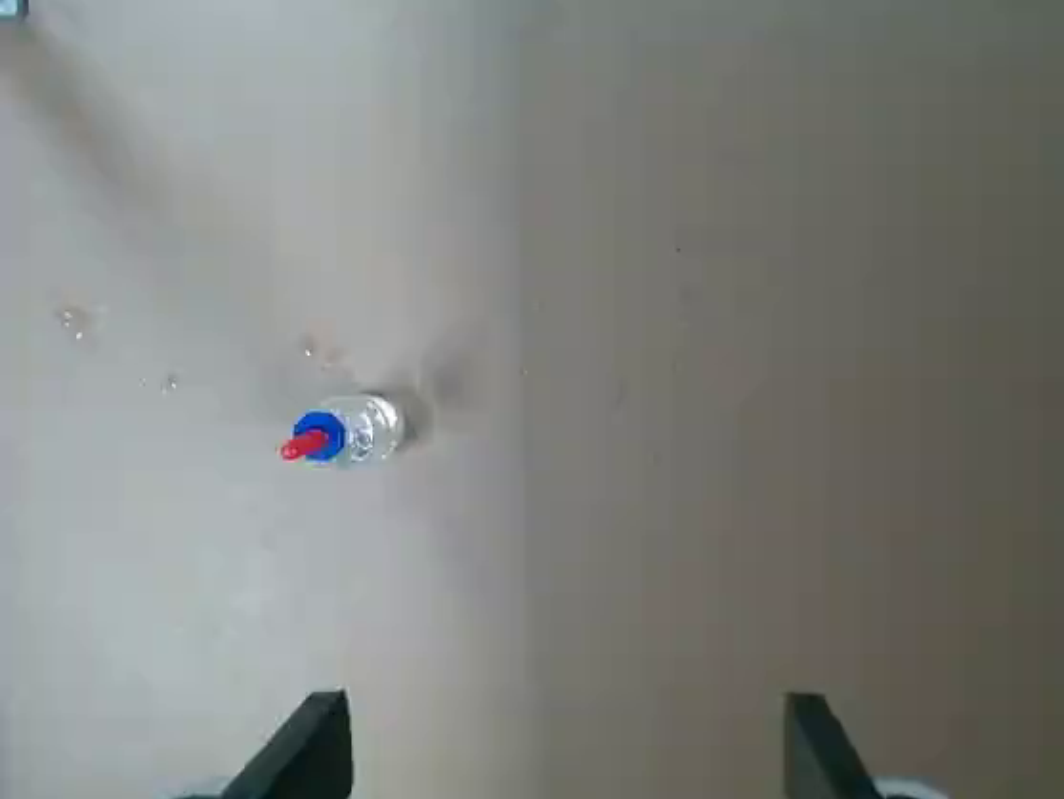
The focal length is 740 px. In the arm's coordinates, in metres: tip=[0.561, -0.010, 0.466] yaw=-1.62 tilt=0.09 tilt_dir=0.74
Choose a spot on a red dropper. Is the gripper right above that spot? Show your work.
Red dropper: at (312, 440)
Going straight down, the gripper lands at: (641, 479)
Offset right in the image: about -0.223 m
Offset up in the image: about 0.040 m
Image right, in the arm's axes = (cos(yaw), sin(yaw)) = (cos(-1.62), sin(-1.62)) = (-0.049, -0.999)
Image up, in the arm's axes = (-sin(yaw), cos(yaw)) = (0.999, -0.049)
Move = offset right * image right + offset up * image up = -0.223 * (-0.049, -0.999) + 0.040 * (0.999, -0.049) = (0.051, 0.221) m
Goal = tip + move = (0.561, -0.010) + (0.051, 0.221) = (0.612, 0.211) m
Distance to move = sqrt(0.051^2 + 0.221^2) = 0.227 m
Lined up (within 0.02 m)? 0.227 >= 0.02, so no
